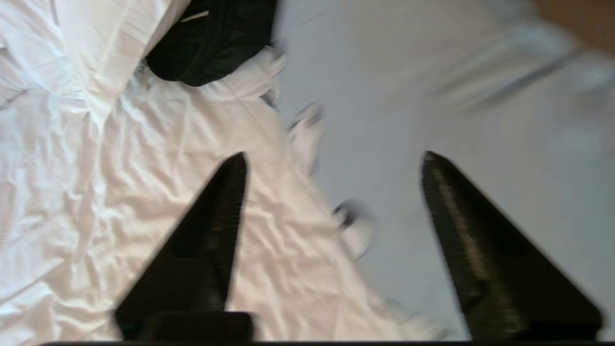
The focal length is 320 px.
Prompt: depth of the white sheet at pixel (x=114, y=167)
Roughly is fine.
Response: ~62 cm.

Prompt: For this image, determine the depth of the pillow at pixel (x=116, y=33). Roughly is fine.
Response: ~49 cm.

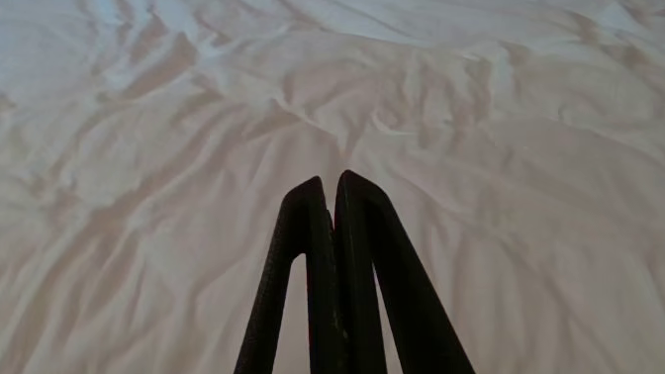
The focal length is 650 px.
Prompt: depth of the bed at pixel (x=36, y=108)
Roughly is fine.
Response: ~55 cm.

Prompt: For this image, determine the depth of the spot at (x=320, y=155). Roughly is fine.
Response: ~55 cm.

